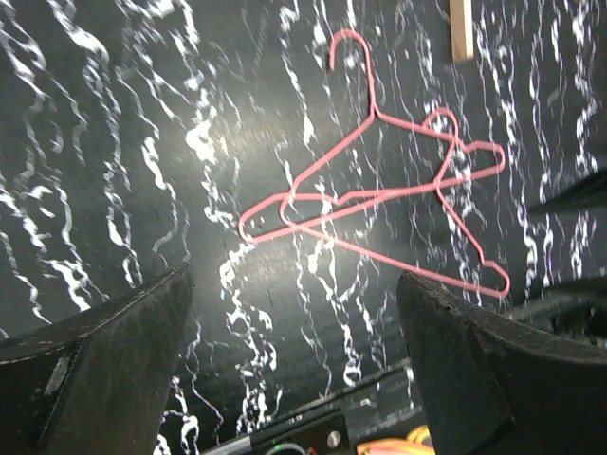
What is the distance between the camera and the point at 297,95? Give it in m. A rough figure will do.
Looking through the camera, the point at 297,95 is about 0.43 m away.

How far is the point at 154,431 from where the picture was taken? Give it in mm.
The camera is separated from the point at 154,431 by 112 mm.

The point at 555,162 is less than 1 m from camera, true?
yes

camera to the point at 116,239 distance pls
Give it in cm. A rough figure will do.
The point at 116,239 is at a depth of 38 cm.

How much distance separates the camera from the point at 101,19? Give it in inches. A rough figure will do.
The point at 101,19 appears at a camera distance of 14 in.

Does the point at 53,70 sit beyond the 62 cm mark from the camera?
no

